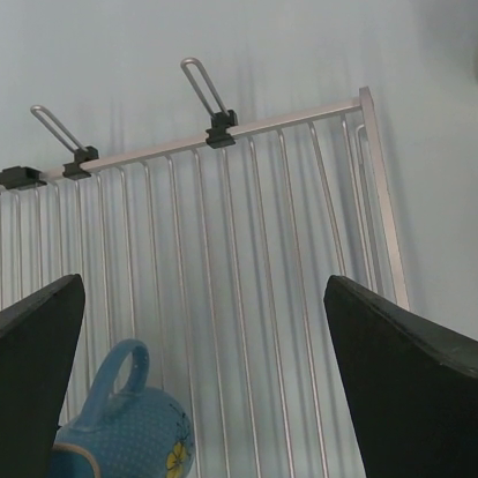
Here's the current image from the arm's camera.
Question: A stop to keep the blue mug from being dragged toward the gripper should go on which side of the blue mug, left or right, in the camera's view?
Answer: Right.

Question: Do you agree or disagree: the gripper isn't to the right of the blue mug in the wrist camera image.
Answer: Disagree.

